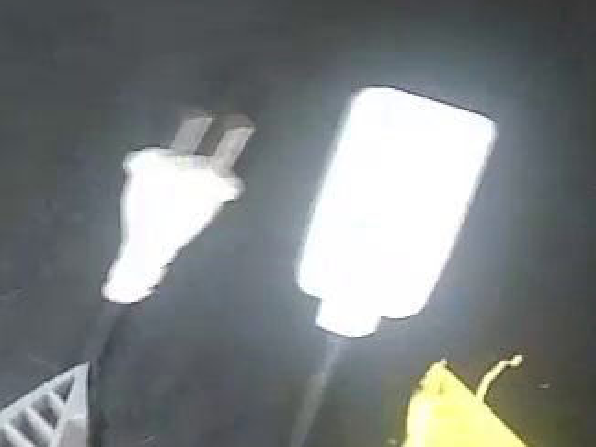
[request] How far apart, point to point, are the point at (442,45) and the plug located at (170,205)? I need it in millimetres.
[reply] 77 mm or so.
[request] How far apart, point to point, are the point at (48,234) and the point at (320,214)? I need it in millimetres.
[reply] 70 mm or so.
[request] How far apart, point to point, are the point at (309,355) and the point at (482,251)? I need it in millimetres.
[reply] 51 mm or so.
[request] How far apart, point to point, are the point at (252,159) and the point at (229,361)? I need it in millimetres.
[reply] 54 mm or so.
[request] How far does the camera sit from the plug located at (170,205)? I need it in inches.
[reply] The plug located at (170,205) sits about 8.3 in away.
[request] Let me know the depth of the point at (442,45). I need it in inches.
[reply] 8.4 in or so.
